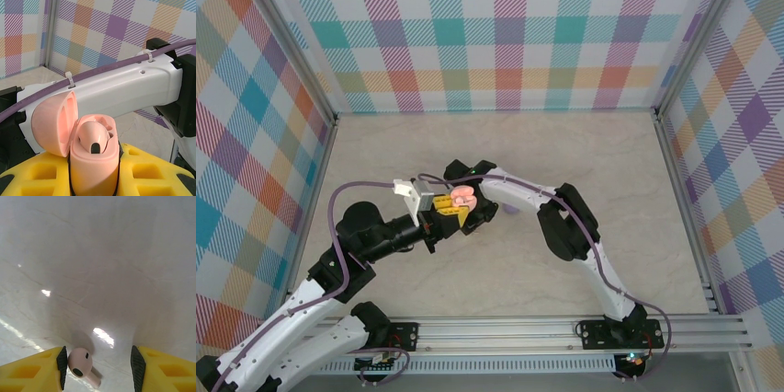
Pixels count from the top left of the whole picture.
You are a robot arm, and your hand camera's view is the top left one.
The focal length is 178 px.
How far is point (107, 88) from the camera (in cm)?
18.1
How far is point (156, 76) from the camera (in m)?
0.19
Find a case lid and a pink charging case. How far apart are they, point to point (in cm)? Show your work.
Case lid: at (53, 124), depth ≈ 6.4 cm
Pink charging case: at (92, 162), depth ≈ 6.2 cm
Difference across the image ≈ 1.9 cm
Depth difference = 6.4 − 6.2 = 0.2 cm
Distance = √(difference across the image² + depth difference²) = √(1.9² + 0.2²) = 1.9 cm
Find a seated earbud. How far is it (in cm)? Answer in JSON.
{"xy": [94, 137], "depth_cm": 6.7}
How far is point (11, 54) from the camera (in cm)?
77.5
